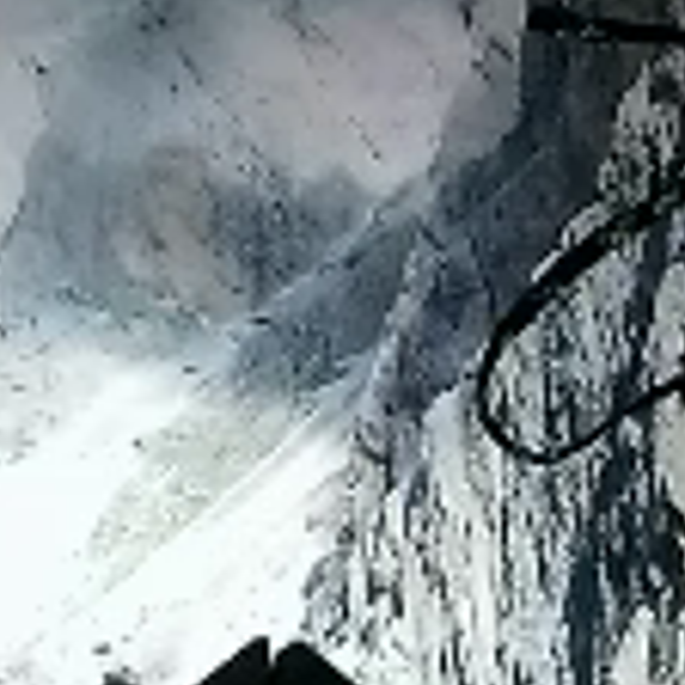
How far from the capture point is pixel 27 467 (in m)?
0.451

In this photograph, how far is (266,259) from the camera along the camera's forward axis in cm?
48.7

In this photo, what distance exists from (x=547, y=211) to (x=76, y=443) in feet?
0.585

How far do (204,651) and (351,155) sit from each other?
17.5cm

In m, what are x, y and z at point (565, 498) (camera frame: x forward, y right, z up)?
(0.475, 0.071, -0.050)

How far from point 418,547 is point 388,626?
0.091 ft

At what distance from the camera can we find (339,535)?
0.460 metres

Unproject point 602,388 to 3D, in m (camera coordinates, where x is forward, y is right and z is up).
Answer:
(0.490, 0.085, -0.015)

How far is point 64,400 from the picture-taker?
0.460 meters

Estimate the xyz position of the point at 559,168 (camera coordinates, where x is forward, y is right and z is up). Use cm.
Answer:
(51.5, 7.4, 6.0)

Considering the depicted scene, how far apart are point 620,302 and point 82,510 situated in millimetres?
192

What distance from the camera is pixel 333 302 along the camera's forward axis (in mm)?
486

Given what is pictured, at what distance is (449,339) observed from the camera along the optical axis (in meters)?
0.488

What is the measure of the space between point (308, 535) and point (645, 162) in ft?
0.588

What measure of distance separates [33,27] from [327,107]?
0.104 metres

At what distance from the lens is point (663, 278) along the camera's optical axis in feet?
1.662

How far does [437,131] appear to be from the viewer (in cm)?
51.2

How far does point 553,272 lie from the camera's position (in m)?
0.501
